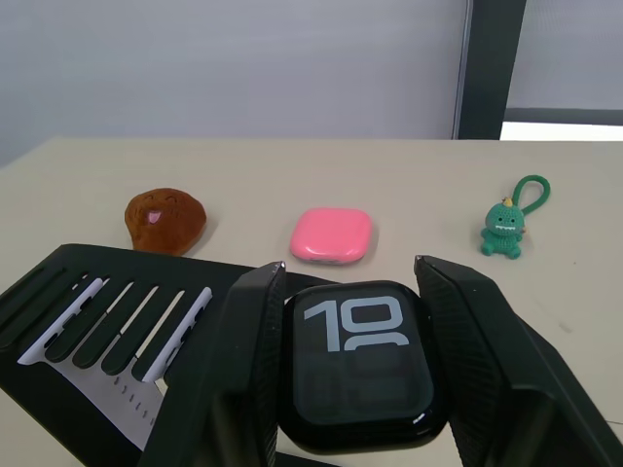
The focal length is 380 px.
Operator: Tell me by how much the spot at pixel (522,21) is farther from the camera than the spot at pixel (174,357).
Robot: The spot at pixel (522,21) sits 48.6 cm further back.
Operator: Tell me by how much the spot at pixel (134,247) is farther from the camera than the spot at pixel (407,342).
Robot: The spot at pixel (134,247) sits 32.3 cm further back.
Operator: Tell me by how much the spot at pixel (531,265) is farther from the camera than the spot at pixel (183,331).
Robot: The spot at pixel (531,265) sits 24.0 cm further back.
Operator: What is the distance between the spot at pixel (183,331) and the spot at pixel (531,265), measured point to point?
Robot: About 33.8 cm apart.
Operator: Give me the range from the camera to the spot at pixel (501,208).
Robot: I'd estimate 35.5 cm.
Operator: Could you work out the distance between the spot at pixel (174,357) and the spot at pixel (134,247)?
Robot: They're about 33.0 cm apart.
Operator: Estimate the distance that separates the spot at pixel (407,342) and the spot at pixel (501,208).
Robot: Roughly 32.3 cm.
